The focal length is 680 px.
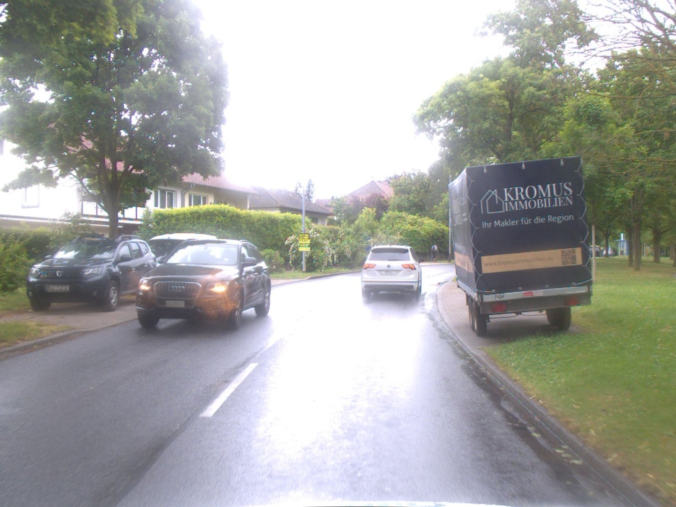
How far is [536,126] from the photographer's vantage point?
35643mm

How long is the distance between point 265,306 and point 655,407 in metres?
11.0

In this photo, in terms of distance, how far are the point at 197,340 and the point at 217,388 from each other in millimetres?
3846

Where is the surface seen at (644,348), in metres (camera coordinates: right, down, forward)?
(3.98, 1.17, 8.75)

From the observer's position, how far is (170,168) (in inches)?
824

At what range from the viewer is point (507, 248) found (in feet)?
35.5

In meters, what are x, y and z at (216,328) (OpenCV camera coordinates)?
(-2.30, 1.34, 12.98)

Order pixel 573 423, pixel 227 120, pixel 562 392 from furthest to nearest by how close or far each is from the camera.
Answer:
pixel 227 120 → pixel 562 392 → pixel 573 423

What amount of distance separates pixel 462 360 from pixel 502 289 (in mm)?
1512

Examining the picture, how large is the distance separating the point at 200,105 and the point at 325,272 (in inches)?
684

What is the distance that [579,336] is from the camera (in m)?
10.4

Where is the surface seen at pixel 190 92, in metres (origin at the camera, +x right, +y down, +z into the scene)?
(-4.45, -4.62, 20.69)

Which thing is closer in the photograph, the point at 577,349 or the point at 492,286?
the point at 577,349

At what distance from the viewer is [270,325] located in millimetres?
13814

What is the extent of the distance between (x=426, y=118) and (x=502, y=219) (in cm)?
1955

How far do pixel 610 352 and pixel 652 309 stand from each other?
16.0 feet

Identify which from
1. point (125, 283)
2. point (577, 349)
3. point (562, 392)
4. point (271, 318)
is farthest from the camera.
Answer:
point (125, 283)

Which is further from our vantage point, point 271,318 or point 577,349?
point 271,318

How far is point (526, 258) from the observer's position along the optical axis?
35.6ft

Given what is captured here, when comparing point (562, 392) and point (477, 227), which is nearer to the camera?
point (562, 392)

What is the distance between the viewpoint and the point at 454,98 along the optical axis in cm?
2815

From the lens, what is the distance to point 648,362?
7.89m

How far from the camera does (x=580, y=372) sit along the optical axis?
7.76 metres
